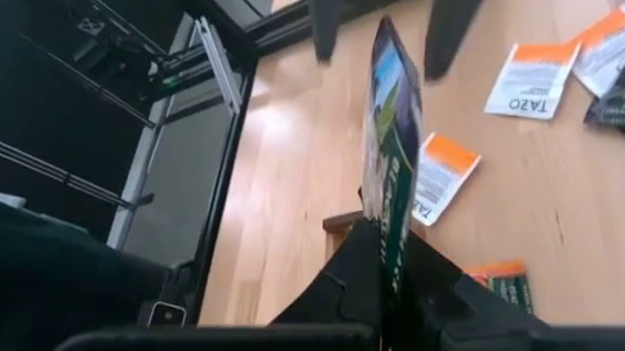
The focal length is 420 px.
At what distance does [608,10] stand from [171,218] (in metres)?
2.09

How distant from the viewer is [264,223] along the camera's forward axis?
20.13 inches

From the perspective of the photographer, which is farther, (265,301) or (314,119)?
(314,119)

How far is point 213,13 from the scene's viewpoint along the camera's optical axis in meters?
0.62

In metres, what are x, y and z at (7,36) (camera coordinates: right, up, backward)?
(-1.492, 0.679, -2.077)

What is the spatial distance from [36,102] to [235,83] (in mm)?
1972

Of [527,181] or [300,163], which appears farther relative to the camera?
[300,163]

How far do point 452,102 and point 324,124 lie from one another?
0.540ft

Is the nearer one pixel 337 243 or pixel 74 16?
pixel 337 243

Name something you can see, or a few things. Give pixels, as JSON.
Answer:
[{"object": "dark tea packet", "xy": [390, 111]}]

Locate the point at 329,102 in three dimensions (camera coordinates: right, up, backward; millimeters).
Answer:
(23, 95, -544)

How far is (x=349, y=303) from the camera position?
0.06 m

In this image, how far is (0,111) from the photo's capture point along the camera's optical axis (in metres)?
2.00

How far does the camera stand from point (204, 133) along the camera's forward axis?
7.716 feet

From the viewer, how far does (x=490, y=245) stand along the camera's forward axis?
1.131ft

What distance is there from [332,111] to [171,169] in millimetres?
2027

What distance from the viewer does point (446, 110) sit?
0.43 metres

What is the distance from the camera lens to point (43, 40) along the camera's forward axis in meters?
2.22
